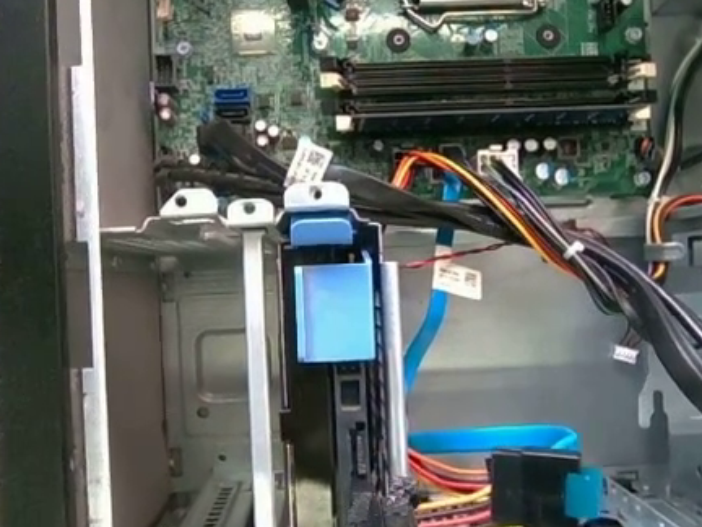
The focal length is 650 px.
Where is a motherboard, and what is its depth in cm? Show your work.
Position in the image: (377, 15)
Opposite edges: (153, 35), (647, 35)
Size in pixels = 647 - 153 = 494 px
Real size ~ 24.3 cm
Depth = focal length * real size / size in pixels = 650 * 24.3 / 494 = 32.0 cm
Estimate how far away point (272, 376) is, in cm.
17.9
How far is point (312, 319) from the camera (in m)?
0.173
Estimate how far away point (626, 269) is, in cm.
25.4
